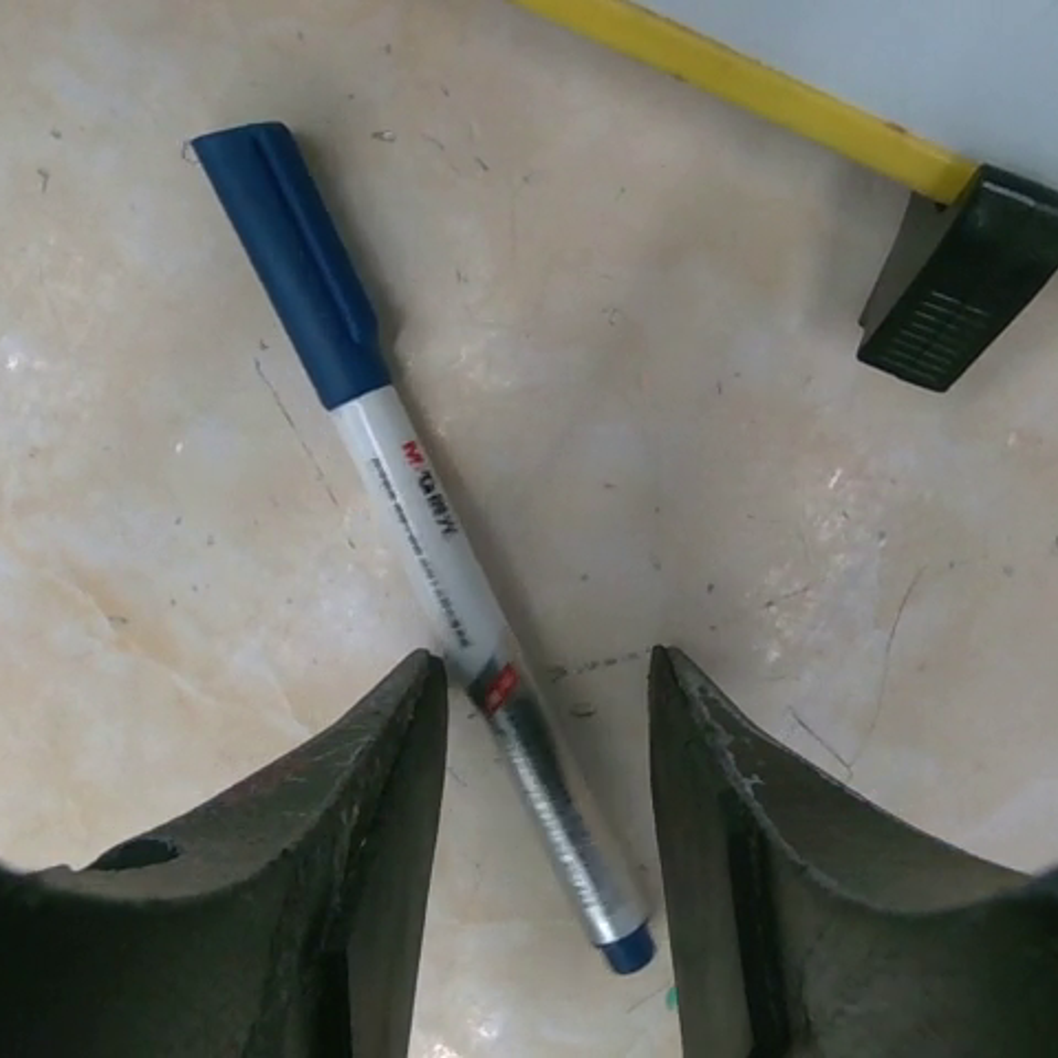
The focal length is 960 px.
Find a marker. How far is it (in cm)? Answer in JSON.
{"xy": [252, 159], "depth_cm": 13.0}
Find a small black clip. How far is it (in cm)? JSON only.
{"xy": [979, 252], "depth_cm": 10.5}
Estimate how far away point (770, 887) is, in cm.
6.1
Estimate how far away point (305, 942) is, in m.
0.061
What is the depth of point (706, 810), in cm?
8.3
